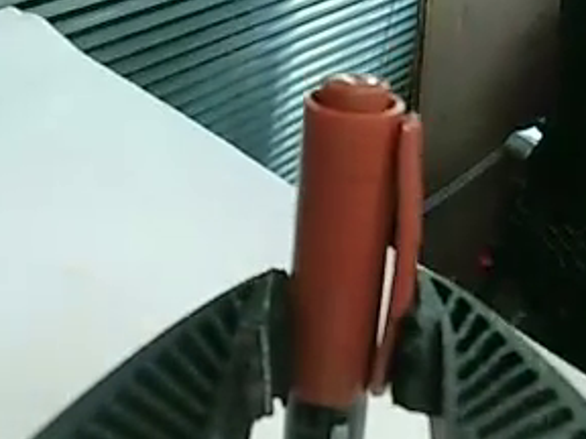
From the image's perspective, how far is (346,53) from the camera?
1.220 meters

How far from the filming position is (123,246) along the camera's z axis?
0.568m

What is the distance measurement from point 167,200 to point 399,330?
48.8cm

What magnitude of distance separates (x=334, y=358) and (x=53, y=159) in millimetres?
522

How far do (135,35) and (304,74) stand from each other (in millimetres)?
296

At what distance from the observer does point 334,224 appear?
0.420 feet

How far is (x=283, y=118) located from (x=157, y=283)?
2.179 feet

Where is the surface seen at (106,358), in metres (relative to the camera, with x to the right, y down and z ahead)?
(-0.098, 0.073, 0.502)

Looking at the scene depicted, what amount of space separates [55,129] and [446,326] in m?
0.568

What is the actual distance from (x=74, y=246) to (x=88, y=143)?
0.104 meters

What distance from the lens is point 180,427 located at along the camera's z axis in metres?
0.104

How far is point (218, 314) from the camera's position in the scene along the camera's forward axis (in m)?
0.125

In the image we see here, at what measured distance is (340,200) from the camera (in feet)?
0.416

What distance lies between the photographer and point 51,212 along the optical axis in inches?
23.08

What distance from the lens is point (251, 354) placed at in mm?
120

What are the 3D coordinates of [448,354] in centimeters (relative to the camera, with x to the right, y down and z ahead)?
(1.9, 1.7, 11.4)

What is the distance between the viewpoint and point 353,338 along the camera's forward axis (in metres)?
0.134

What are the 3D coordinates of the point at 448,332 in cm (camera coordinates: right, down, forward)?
(2.0, 1.5, 11.8)
